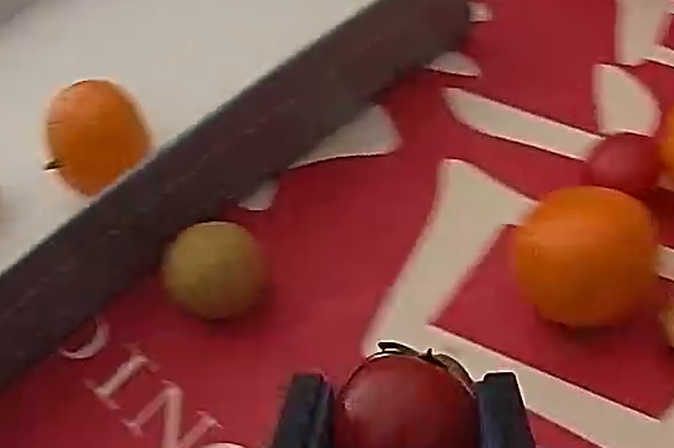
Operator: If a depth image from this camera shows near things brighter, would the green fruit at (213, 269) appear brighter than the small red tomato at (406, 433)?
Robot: no
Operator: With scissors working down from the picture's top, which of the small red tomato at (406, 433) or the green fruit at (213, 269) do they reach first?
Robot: the green fruit
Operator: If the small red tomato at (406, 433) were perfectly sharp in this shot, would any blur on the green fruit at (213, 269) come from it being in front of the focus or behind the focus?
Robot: behind the focus
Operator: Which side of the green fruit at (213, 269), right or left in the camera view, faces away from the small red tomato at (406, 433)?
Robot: left
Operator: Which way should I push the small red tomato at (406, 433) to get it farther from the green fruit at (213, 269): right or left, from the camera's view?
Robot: right
